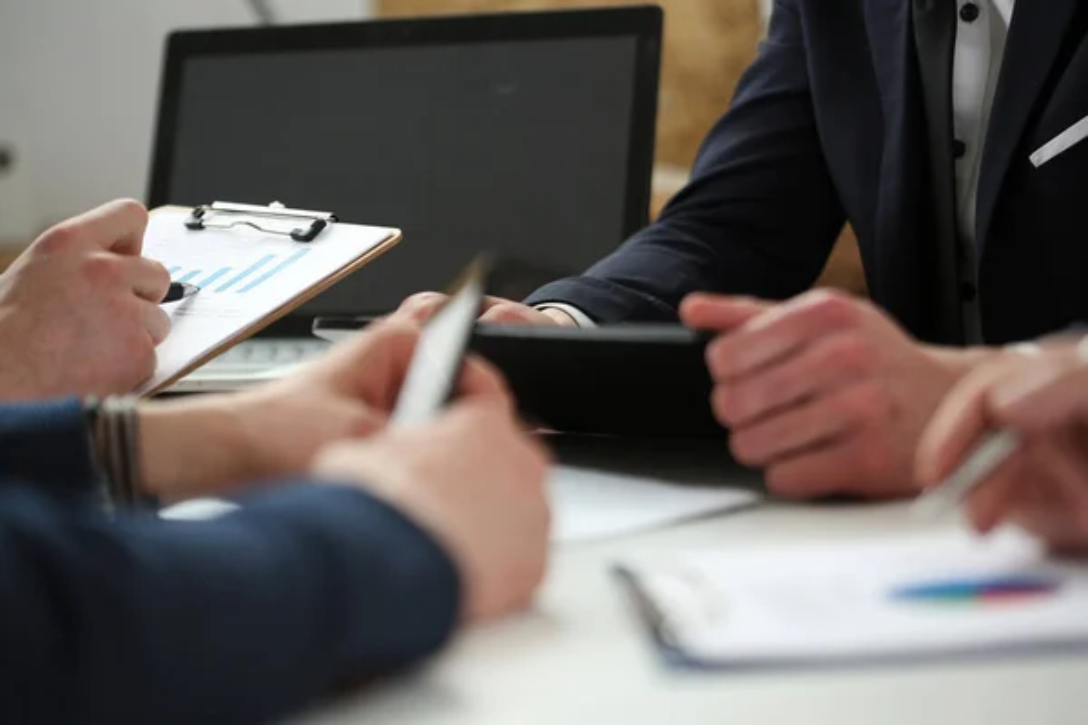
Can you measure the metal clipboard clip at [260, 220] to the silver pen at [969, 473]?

Estimated: 0.84 m.

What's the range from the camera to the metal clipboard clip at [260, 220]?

Its depth is about 1.74 m.

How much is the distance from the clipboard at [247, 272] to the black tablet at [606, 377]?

About 0.43 m, straight-line.

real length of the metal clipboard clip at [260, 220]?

Somewhere around 0.12 m.

